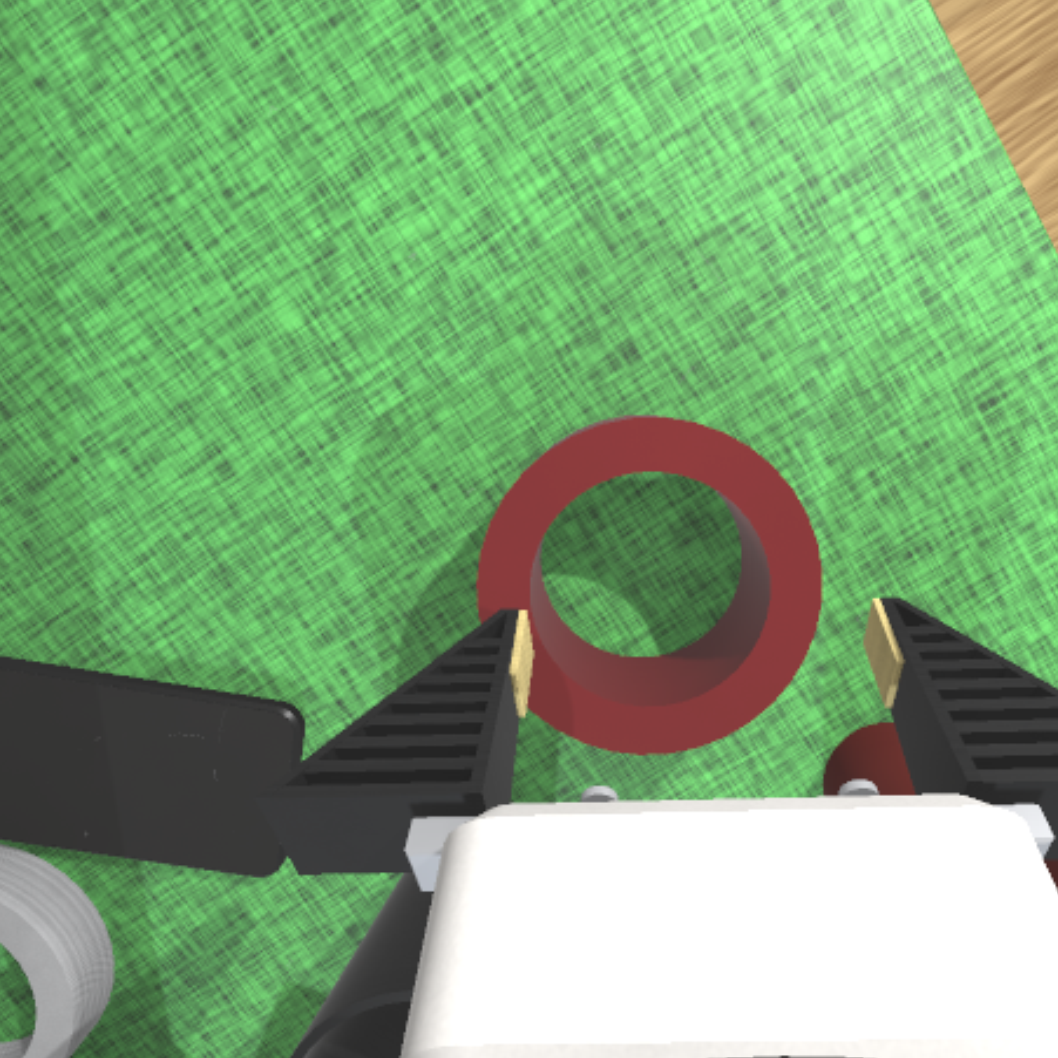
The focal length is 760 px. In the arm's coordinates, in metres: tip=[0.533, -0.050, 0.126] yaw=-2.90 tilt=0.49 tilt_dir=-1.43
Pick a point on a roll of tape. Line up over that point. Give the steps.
Roll of tape: at (693, 674)
Where the gripper would land: (649, 519)
Gap right in the picture: about 0.012 m
Gap up in the picture: about -0.051 m
Picture right, in the arm's axes = (cos(yaw), sin(yaw)) = (cos(-2.90), sin(-2.90)) = (-0.971, -0.239)
Picture up, in the arm's axes = (-sin(yaw), cos(yaw)) = (0.239, -0.971)
Move = gap right * picture right + gap up * picture up = 0.012 * (-0.971, -0.239) + (-0.051) * (0.239, -0.971) = (-0.024, 0.047) m
New position = tip + move = (0.533, -0.050) + (-0.024, 0.047) = (0.509, -0.003) m
Length of the move = sqrt((-0.024)^2 + 0.047^2) = 0.053 m
Lined up before the move (within 0.02 m)? 0.053 >= 0.02, so no
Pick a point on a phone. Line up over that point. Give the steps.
Phone: at (90, 761)
Where the gripper would land: (649, 519)
Gap right in the picture: about -0.212 m
Gap up in the picture: about -0.081 m
Picture right, in the arm's axes = (cos(yaw), sin(yaw)) = (cos(-2.90), sin(-2.90)) = (-0.971, -0.239)
Picture up, in the arm's axes = (-sin(yaw), cos(yaw)) = (0.239, -0.971)
Move = gap right * picture right + gap up * picture up = -0.212 * (-0.971, -0.239) + (-0.081) * (0.239, -0.971) = (0.186, 0.129) m
New position = tip + move = (0.533, -0.050) + (0.186, 0.129) = (0.719, 0.079) m
Length of the move = sqrt(0.186^2 + 0.129^2) = 0.226 m
Lined up before the move (within 0.02 m)? 0.226 >= 0.02, so no
